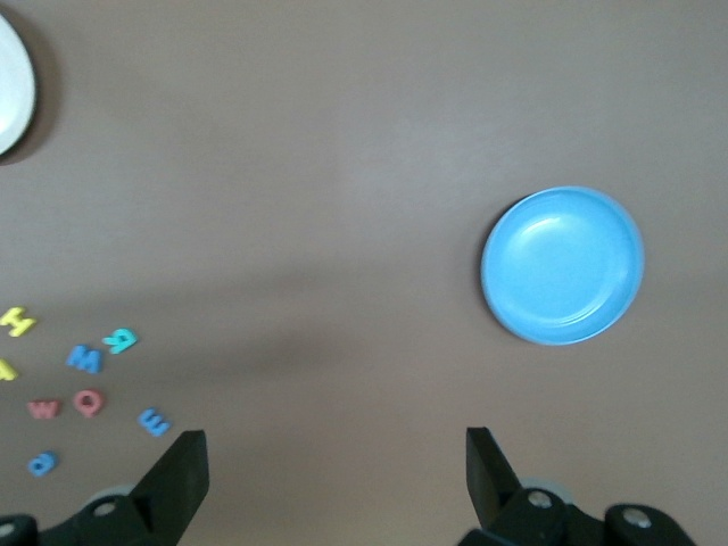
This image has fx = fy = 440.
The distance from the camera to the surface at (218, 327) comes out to 0.577 metres.
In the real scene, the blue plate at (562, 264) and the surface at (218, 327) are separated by 0.451 metres, point to point.
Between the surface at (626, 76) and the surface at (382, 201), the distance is 0.332 metres.
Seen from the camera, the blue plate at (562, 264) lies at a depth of 0.558 metres.
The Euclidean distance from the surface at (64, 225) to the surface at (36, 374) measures 0.207 metres.
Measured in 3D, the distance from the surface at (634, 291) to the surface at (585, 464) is 0.251 metres.
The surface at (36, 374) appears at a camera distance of 0.587 metres.
